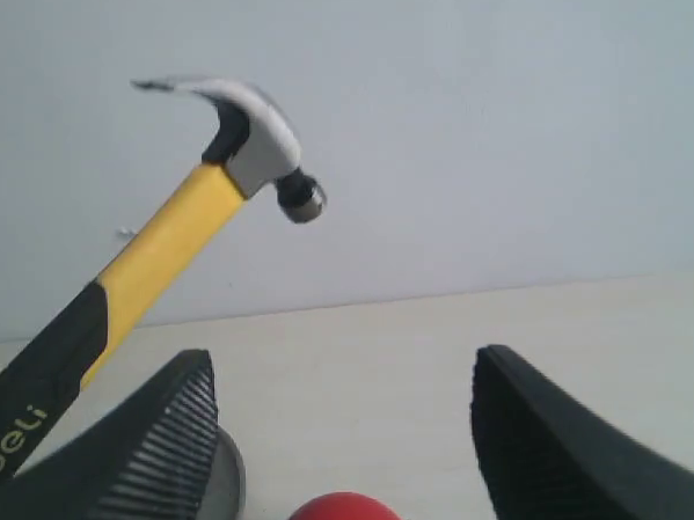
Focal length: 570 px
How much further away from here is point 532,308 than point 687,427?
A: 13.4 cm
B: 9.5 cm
A
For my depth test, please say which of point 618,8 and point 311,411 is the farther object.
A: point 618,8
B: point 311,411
B
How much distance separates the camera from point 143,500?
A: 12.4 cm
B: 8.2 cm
B
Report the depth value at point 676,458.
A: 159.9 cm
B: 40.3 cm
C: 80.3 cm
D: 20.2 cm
B
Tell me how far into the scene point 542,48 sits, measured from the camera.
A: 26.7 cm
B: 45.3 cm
B
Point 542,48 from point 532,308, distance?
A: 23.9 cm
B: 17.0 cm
A
